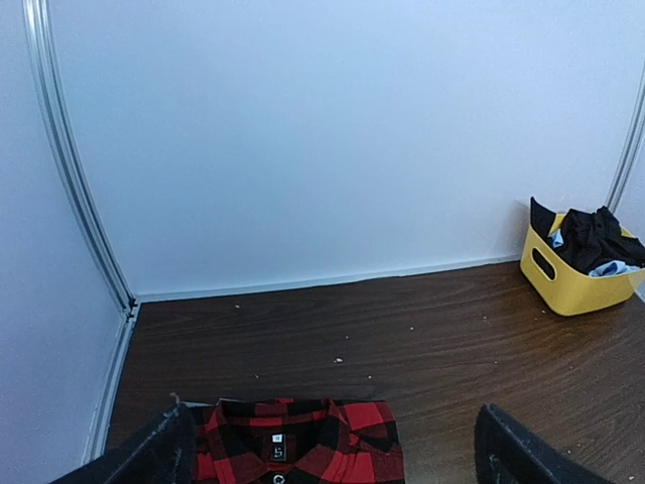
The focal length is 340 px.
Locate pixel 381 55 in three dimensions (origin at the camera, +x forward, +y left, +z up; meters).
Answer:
(0.449, -0.076, 0.295)

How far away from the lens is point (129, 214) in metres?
0.524

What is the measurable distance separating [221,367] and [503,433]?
484 mm

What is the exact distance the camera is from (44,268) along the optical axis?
36.7 centimetres

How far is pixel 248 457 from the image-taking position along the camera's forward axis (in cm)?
31.3

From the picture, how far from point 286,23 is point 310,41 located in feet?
0.147

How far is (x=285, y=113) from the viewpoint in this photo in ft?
1.576

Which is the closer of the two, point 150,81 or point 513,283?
point 150,81

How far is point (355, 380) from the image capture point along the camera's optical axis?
0.472 m

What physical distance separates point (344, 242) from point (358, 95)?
26.7 cm

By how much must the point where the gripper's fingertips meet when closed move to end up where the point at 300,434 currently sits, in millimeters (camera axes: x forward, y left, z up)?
(262, 36, -158)

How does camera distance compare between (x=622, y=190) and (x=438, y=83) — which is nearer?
(x=438, y=83)

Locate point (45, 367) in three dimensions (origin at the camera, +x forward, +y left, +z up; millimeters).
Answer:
(327, 384, -155)

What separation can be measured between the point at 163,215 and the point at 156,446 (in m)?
0.541

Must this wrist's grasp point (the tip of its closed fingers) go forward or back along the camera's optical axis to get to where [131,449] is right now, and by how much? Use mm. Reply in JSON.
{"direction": "back", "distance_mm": 31}

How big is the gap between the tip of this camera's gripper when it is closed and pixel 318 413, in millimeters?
302

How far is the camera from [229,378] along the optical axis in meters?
0.472

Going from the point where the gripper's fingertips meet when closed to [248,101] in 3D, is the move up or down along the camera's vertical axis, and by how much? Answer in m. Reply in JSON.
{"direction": "up", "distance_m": 0.277}

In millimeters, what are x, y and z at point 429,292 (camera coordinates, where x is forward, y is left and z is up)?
(620, -187, -77)

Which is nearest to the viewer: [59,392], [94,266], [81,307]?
[59,392]

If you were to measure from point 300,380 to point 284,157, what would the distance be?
342mm

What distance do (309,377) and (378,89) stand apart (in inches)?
17.62

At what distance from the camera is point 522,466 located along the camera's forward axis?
0.062 metres

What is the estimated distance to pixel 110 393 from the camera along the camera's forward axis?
430 millimetres

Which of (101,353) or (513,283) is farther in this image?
(513,283)

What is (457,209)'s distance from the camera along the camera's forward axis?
62.5cm

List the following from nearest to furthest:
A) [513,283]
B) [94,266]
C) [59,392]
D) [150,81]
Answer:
[59,392]
[150,81]
[94,266]
[513,283]
